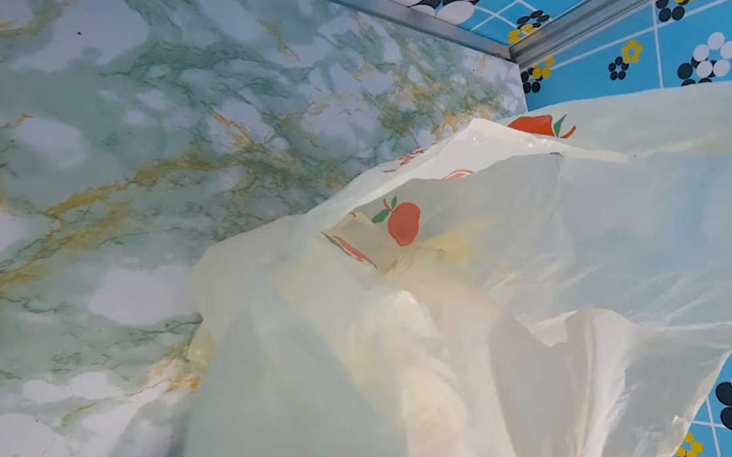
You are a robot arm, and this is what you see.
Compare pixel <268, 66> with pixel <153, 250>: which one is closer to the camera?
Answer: Pixel <153, 250>
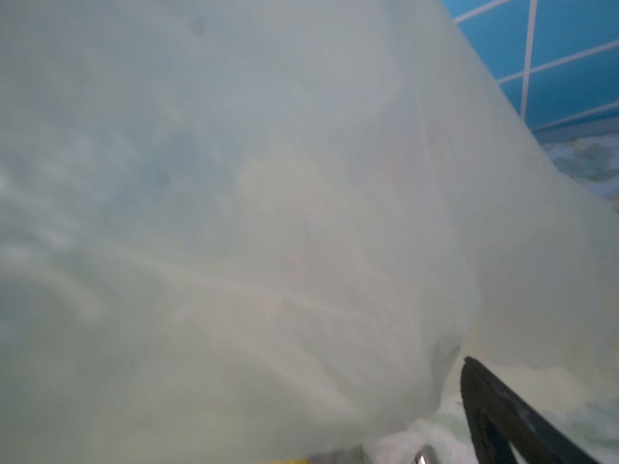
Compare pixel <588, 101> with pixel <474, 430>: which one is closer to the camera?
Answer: Pixel <474, 430>
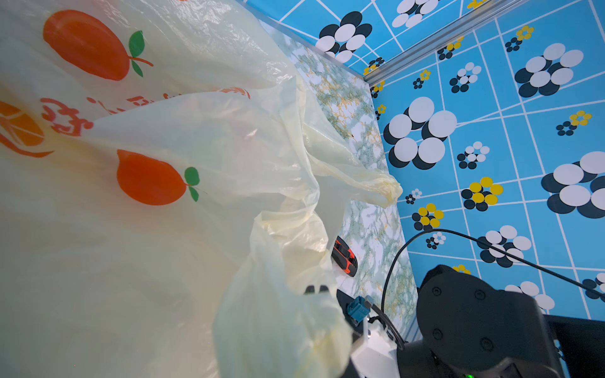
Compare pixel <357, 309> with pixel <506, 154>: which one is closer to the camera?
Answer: Pixel <357, 309>
